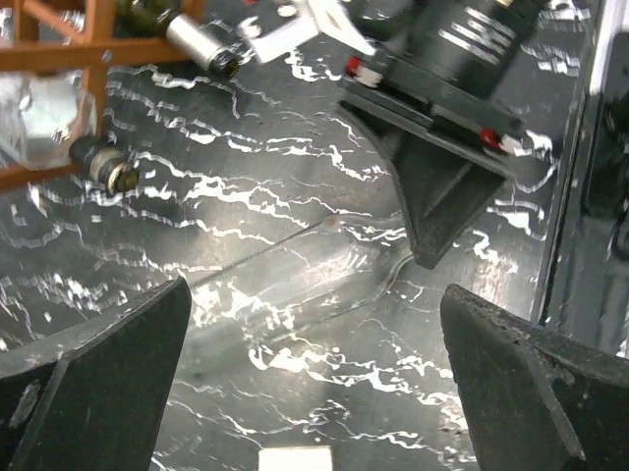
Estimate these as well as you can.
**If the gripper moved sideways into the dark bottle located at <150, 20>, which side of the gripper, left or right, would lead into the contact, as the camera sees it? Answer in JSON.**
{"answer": "left"}

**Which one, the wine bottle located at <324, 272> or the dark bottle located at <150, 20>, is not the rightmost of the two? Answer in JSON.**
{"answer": "the dark bottle"}

